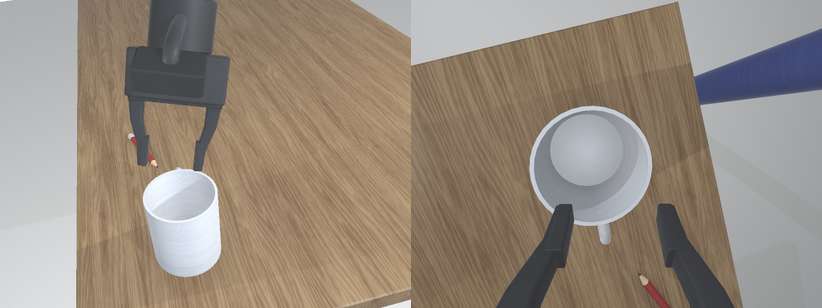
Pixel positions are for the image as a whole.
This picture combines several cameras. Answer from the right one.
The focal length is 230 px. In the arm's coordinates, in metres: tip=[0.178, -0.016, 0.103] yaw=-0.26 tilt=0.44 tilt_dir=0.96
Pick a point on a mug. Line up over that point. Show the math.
Mug: pixel (591, 165)
Spot straight below the gripper: (598, 172)
Error right in the image ≈ -0.008 m
Error up in the image ≈ 0.008 m
Image right, in the arm's axes = (cos(yaw), sin(yaw)) = (cos(-0.26), sin(-0.26)) = (0.966, -0.257)
Image up, in the arm's axes = (-sin(yaw), cos(yaw)) = (0.257, 0.966)
Move = error right × image right + error up × image up = -0.008 × (0.966, -0.257) + 0.008 × (0.257, 0.966) = (-0.006, 0.010) m
Target = tip + move = (0.178, -0.016) + (-0.006, 0.010) = (0.172, -0.006) m
Length of the move = √((-0.006)² + 0.010²) = 0.012 m
Lined up before moving (within 0.02 m)? 0.012 < 0.02, so yes
